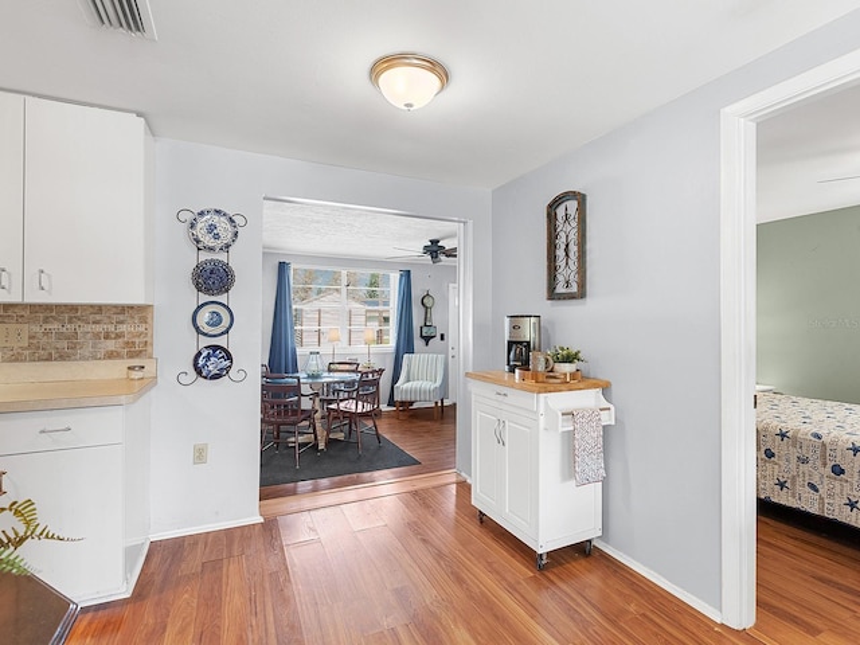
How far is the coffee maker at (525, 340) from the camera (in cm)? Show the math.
Endpoints: (523, 314), (523, 367)
Physical size ≈ 33.1 cm
Apparent size = 367 - 314 = 53 px
Focal length ≈ 450 px
Distance from the camera = focal length × physical size / apparent size = 450 × 33.1 / 53 = 281.0 cm
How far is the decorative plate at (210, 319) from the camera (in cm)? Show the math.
Endpoints: (191, 319), (234, 319)
Physical size ≈ 26.2 cm
Apparent size = 234 - 191 = 43 px
Distance from the camera = focal length × physical size / apparent size = 450 × 26.2 / 43 = 274.2 cm
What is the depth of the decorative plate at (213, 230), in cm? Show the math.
Endpoints: (188, 230), (239, 230)
Physical size ≈ 31.3 cm
Apparent size = 239 - 188 = 51 px
Distance from the camera = focal length × physical size / apparent size = 450 × 31.3 / 51 = 276.2 cm
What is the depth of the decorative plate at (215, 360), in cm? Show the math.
Endpoints: (192, 362), (233, 362)
Physical size ≈ 24.9 cm
Apparent size = 233 - 192 = 41 px
Distance from the camera = focal length × physical size / apparent size = 450 × 24.9 / 41 = 273.3 cm
